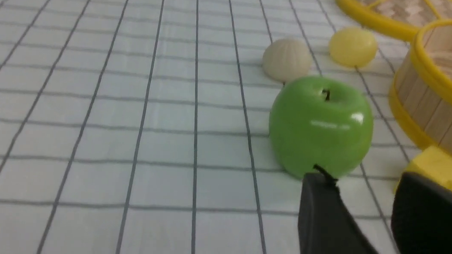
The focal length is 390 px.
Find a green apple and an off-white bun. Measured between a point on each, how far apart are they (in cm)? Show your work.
Green apple: at (320, 121), depth ≈ 27.8 cm
Off-white bun: at (286, 56), depth ≈ 41.0 cm
Gap across the image ≈ 6.4 cm
Depth gap = 41.0 - 27.8 = 13.2 cm
Total distance = √(gap across the image² + depth gap²) = √(6.4² + 13.2²) = 14.7 cm
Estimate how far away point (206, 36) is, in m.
0.483
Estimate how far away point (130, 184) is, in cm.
29.4
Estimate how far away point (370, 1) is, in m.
0.582
